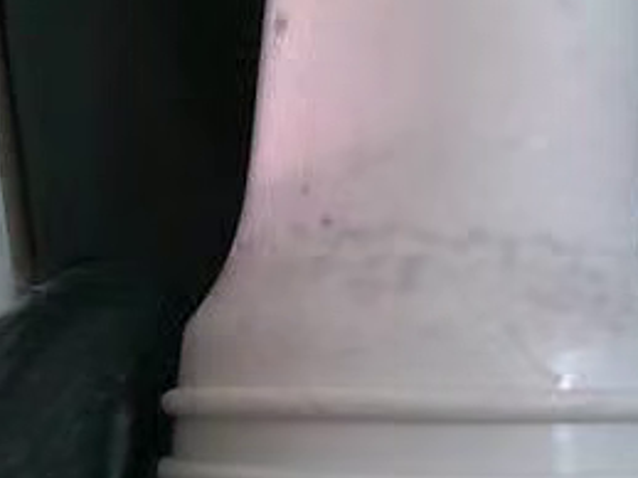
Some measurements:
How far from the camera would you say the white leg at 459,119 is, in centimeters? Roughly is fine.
roughly 7 cm
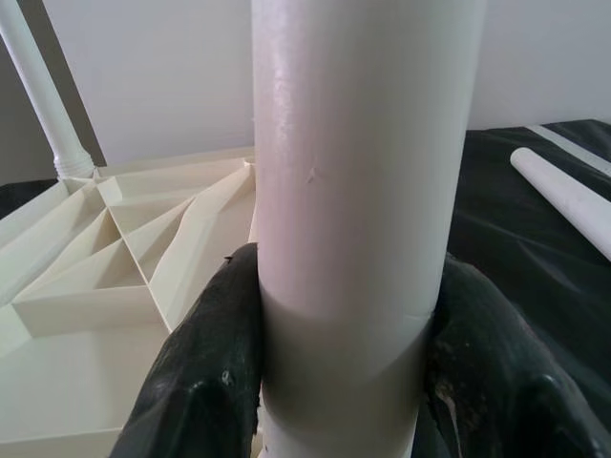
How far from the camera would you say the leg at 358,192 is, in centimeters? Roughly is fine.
roughly 6 cm
